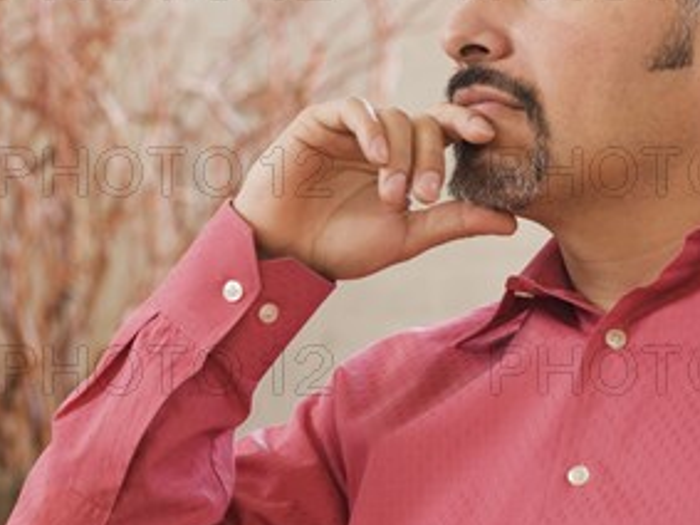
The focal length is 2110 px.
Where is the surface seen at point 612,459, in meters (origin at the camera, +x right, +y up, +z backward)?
(0.18, -0.13, -1.46)

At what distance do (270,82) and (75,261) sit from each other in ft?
1.32

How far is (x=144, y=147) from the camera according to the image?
10.1ft

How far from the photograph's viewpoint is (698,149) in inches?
63.8

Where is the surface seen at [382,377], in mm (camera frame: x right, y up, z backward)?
(25, -91, -1675)

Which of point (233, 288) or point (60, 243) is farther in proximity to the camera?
point (60, 243)

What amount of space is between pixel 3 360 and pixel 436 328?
111cm

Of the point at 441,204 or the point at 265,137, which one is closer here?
the point at 441,204

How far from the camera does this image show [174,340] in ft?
5.08

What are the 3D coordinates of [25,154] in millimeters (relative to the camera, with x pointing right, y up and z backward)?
(-431, 143, -2788)

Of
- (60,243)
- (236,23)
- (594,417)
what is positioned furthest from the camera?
(236,23)

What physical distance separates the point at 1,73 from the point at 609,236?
1.39 metres

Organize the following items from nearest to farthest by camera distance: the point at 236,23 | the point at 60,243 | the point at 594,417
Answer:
the point at 594,417 → the point at 60,243 → the point at 236,23

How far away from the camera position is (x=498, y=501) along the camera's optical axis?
1.52 meters

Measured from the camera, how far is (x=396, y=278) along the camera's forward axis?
317cm

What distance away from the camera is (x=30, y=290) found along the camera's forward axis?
9.06ft

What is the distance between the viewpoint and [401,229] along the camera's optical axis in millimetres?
1621

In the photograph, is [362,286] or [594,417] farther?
[362,286]

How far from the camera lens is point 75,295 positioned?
110 inches

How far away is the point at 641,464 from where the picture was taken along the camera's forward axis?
56.8 inches

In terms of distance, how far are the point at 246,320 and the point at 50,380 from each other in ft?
3.93

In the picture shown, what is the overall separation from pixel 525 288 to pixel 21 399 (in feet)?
4.05

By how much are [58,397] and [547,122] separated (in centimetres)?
129
